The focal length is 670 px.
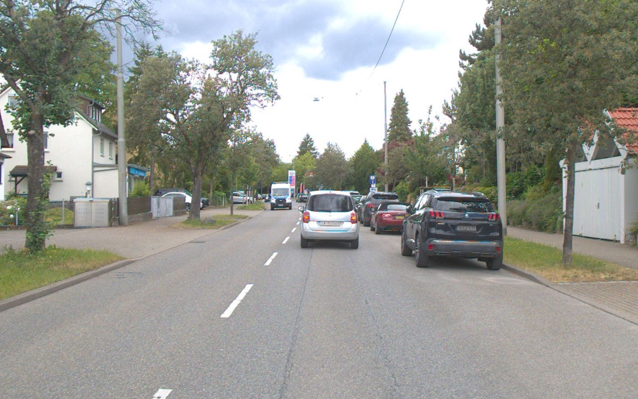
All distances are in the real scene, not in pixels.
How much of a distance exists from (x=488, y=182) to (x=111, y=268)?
25.3 metres

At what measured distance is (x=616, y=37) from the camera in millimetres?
11815

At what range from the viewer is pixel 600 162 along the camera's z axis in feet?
66.6

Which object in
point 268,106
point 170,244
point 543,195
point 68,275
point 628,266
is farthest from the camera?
point 268,106

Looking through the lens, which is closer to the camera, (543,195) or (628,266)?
(628,266)

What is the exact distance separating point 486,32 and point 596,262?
17.5 feet

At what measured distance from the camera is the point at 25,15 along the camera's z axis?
1384 cm

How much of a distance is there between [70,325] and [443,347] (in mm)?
4623

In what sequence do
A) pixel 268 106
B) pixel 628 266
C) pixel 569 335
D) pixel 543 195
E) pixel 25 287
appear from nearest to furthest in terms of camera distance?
pixel 569 335
pixel 25 287
pixel 628 266
pixel 543 195
pixel 268 106

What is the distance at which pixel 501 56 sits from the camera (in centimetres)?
1509

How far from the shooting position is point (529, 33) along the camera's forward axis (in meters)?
12.9

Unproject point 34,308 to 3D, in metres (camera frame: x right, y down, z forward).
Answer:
(-4.09, 1.49, 9.78)

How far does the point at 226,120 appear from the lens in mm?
31006

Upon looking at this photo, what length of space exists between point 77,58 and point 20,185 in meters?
34.6

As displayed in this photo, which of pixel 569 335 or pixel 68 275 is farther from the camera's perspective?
pixel 68 275

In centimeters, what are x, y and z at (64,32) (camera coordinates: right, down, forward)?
(-601, -375, 1592)

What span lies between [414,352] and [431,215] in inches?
309

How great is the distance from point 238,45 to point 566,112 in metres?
22.4

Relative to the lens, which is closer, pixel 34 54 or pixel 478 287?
pixel 478 287

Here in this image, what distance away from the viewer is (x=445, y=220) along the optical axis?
13896mm

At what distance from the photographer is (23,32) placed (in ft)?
46.6

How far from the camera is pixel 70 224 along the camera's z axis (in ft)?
97.0

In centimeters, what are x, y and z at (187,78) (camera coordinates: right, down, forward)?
(-607, -536, 3110)
